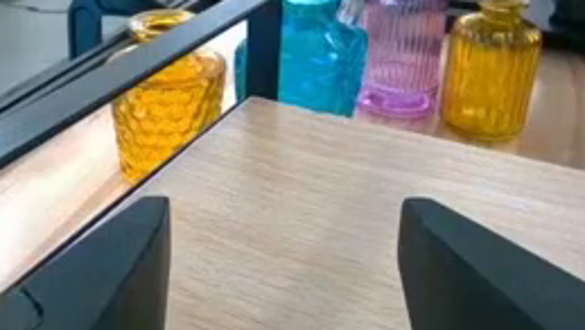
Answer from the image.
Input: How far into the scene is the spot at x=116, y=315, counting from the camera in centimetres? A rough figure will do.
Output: approximately 7 centimeters
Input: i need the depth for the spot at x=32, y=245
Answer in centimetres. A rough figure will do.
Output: approximately 39 centimeters
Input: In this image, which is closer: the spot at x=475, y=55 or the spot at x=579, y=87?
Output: the spot at x=475, y=55
